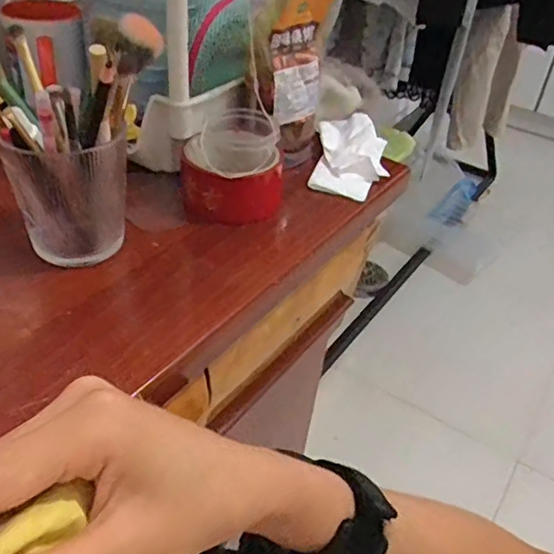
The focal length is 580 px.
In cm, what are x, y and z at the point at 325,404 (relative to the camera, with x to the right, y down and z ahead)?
(10.7, 28.5, 129.3)

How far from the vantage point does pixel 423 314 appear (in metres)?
1.810

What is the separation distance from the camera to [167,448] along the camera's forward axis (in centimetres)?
20.0

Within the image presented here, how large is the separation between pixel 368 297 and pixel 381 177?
3.544 feet

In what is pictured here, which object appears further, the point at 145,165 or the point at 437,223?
the point at 437,223

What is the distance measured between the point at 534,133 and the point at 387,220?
3.748 feet

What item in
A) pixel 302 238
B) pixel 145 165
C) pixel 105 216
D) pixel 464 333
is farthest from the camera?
pixel 464 333

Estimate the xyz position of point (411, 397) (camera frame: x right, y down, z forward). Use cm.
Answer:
(31.1, 28.0, 135.2)

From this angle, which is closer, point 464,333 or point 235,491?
point 235,491

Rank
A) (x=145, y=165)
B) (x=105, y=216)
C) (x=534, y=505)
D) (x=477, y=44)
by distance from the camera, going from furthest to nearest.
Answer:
(x=477, y=44) > (x=534, y=505) > (x=145, y=165) > (x=105, y=216)

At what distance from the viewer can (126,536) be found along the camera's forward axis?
184mm

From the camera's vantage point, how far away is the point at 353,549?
0.275m

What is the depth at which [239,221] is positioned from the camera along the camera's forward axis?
49.9cm

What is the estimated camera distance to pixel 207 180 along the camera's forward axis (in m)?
0.485

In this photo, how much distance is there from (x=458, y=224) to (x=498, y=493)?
35.93 inches

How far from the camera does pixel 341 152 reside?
60.3cm

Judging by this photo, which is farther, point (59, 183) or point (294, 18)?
point (294, 18)

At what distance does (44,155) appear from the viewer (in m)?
0.386

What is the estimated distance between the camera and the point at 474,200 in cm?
206.9

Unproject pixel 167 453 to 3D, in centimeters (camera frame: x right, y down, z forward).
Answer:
(-3.8, 6.1, 19.9)

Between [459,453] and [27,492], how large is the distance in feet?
4.179

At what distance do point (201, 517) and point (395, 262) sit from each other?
1.594 meters

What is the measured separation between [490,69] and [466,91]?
7.1 cm
